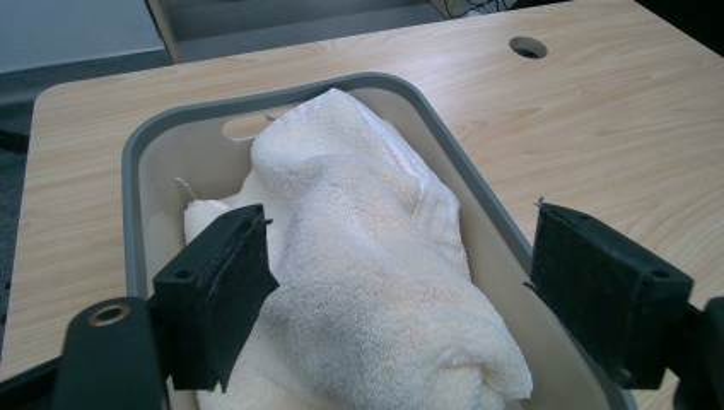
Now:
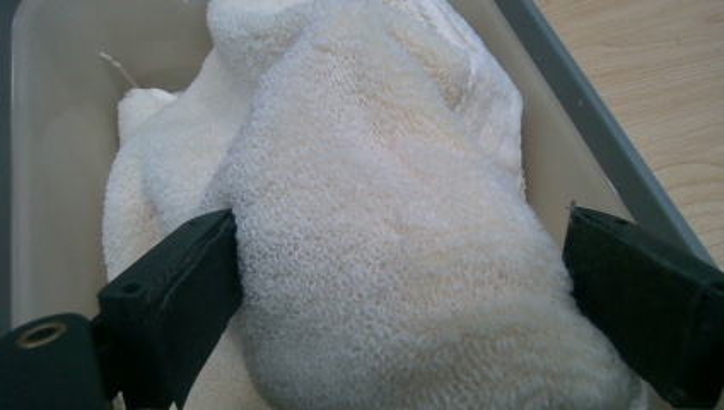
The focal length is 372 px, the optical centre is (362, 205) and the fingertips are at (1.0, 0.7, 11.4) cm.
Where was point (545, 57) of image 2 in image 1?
[468, 176]
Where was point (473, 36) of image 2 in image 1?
[422, 166]
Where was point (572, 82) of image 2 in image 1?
[484, 193]
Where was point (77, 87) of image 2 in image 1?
[162, 202]
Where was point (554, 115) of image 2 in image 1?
[478, 212]
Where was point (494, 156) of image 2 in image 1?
[441, 238]
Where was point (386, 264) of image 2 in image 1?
[376, 293]
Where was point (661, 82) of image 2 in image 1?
[570, 179]
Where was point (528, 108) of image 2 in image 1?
[463, 207]
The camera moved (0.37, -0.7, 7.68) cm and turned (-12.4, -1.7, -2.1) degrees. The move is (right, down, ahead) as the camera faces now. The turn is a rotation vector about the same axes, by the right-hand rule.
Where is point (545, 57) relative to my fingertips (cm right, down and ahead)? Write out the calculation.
Match in image 1: (468, 176)
Lens distortion: small
Without the rotation = (468, 176) rotated by (12.4, 1.7, 2.1) degrees = (487, 96)
Parallax in x = 487 − 545 = -58 px
Pixels from centre = 487 − 362 = 125 px
Depth = (focal length × move right − pixels from centre × move ahead) / parallax = (372 × 0.37 − 125 × 7.68) / (-58) = (137.64 − 960) / (-58) = -822.36 / (-58) = 14.2 cm
Right of the camera = (x − centre x) × depth / focal length = (545 − 362) × 14.2 / 372 = 7.0 cm
Down from the camera = (y − centre y) × depth / focal length = (57 − 205) × 14.2 / 372 = -5.6 cm
Offset = (right, down, depth) − fingertips = (7.0, -5.6, 14.2) − (1.0, 0.7, 11.4) = (6.0, -6.3, 2.8) cm
Would closing now pinch that exact spot? no
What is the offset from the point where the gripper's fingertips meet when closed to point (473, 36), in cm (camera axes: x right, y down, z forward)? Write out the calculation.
Match in image 1: (422, 166)
Lens distortion: small
Without the rotation = (422, 166) rotated by (12.4, 1.7, 2.1) degrees = (440, 84)
Parallax in y = 84 − 36 = 48 px
Pixels from centre = 84 − 205 = -121 px
Depth = (focal length × move down − pixels from centre × move ahead) / parallax = (372 × (-0.7) − (-121) × 7.68) / 48 = (-260.4 − (-929.28)) / 48 = 668.88 / 48 = 13.9 cm
Right of the camera = (x − centre x) × depth / focal length = (473 − 362) × 13.9 / 372 = 4.1 cm
Down from the camera = (y − centre y) × depth / focal length = (36 − 205) × 13.9 / 372 = -6.3 cm
Offset = (right, down, depth) − fingertips = (4.1, -6.3, 13.9) − (1.0, 0.7, 11.4) = (3.1, -7.0, 2.5) cm
Would closing now pinch that exact spot? no
